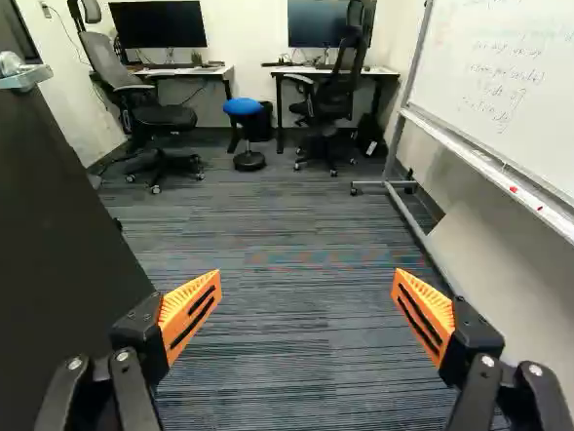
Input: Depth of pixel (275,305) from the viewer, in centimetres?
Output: 114.4
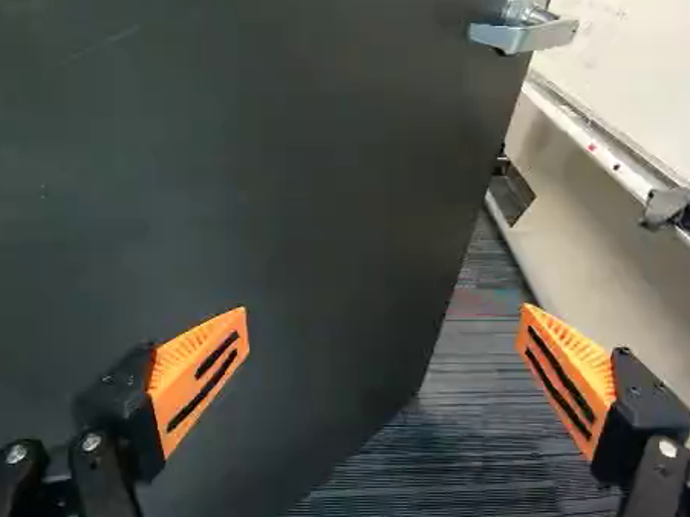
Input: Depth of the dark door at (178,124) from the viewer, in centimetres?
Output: 27.2
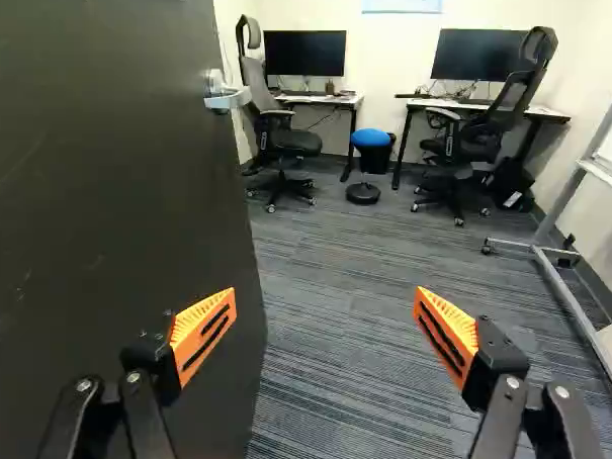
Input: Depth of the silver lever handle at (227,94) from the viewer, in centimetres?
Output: 52.0
